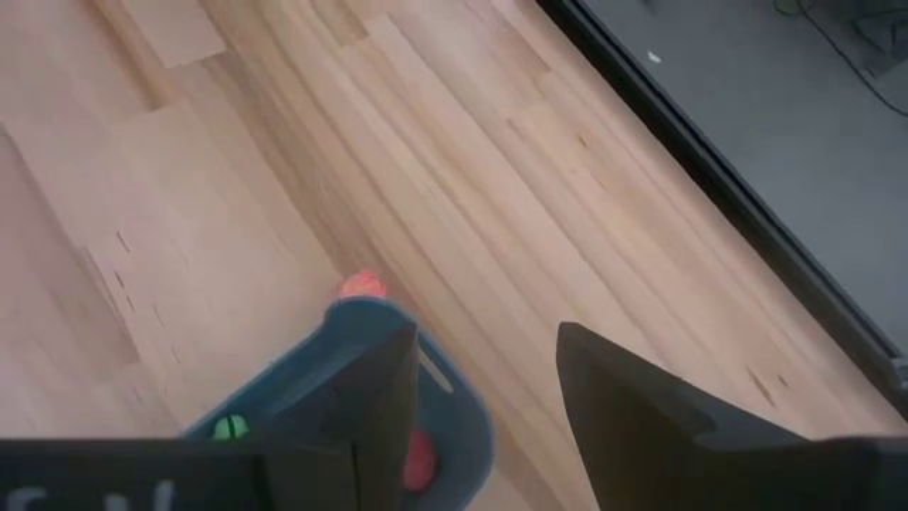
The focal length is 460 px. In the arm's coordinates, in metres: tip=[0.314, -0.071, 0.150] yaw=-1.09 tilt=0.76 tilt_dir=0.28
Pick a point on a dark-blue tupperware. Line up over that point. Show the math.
Dark-blue tupperware: pixel (461, 425)
Where the gripper would land: (411, 398)
Offset right in the picture ≈ 0.022 m
Offset up in the picture ≈ -0.015 m
Picture right, in the arm's axes = (cos(yaw), sin(yaw)) = (cos(-1.09), sin(-1.09)) = (0.462, -0.887)
Picture up, in the arm's axes = (-sin(yaw), cos(yaw)) = (0.887, 0.462)
Move = offset right × picture right + offset up × picture up = 0.022 × (0.462, -0.887) + (-0.015) × (0.887, 0.462) = (-0.003, -0.026) m
Goal = tip + move = (0.314, -0.071) + (-0.003, -0.026) = (0.311, -0.097) m
Distance to move = √((-0.003)² + (-0.026)²) = 0.026 m
Lined up before the move (within 0.02 m)? 0.026 ≥ 0.02, so no
